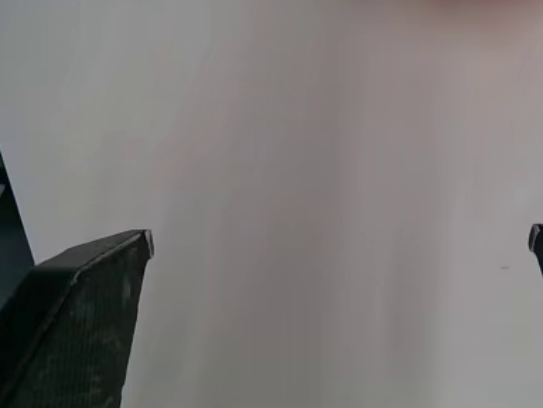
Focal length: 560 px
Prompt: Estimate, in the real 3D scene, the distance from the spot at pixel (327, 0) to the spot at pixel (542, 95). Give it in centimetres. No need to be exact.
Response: 10 centimetres

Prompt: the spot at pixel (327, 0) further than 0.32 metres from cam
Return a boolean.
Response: false

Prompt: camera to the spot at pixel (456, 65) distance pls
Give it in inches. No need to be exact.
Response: 9 inches

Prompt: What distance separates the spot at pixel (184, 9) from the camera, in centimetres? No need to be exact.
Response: 25 centimetres

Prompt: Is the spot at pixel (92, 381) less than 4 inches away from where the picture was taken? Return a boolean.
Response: true

